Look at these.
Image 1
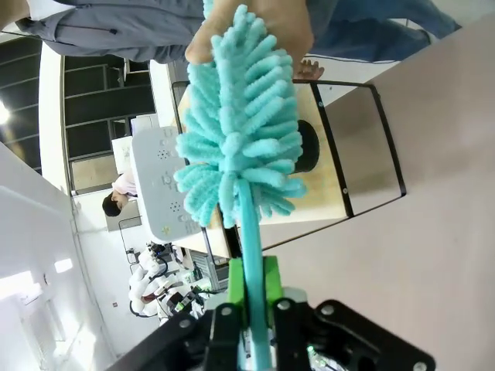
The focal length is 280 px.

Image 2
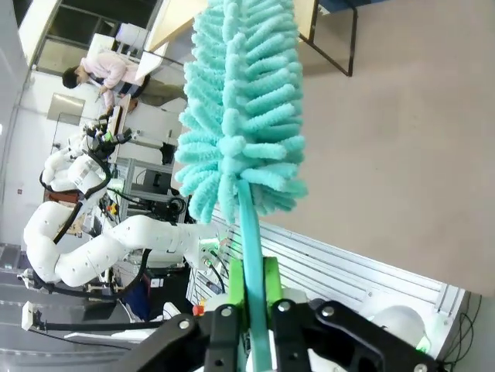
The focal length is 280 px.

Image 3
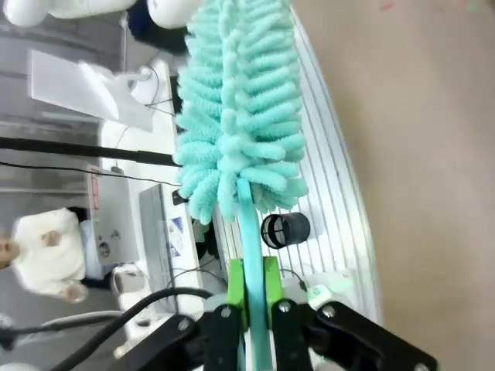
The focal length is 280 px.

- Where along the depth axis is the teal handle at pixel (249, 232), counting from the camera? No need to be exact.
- Roughly 13 cm.
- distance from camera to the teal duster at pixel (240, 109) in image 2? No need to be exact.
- It's about 14 cm away.
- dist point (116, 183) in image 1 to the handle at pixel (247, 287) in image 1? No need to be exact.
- It's about 262 cm.
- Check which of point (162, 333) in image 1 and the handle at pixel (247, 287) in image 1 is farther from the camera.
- Farther: the handle at pixel (247, 287) in image 1
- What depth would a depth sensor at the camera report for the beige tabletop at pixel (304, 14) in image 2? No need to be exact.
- Estimated at 48 cm.
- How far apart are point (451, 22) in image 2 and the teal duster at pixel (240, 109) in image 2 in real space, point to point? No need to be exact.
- Just about 57 cm.
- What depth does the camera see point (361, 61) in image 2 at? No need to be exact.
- Its depth is about 56 cm.
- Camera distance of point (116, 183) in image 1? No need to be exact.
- It's about 243 cm away.
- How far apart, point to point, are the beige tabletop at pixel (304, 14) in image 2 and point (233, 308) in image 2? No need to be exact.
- Just about 57 cm.
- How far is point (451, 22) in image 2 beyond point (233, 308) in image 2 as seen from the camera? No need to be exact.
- My estimate is 28 cm.
